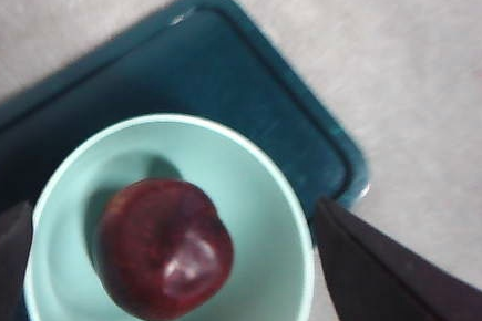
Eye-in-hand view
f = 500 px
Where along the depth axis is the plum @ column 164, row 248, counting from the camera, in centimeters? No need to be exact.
The depth is 21 cm.
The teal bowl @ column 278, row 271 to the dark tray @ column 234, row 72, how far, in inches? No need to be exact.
roughly 5 in
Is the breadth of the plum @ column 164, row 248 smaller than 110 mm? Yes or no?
yes
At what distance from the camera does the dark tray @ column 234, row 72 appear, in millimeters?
Somewhere near 311 mm.
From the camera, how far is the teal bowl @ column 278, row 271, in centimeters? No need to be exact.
Estimated at 23 cm.
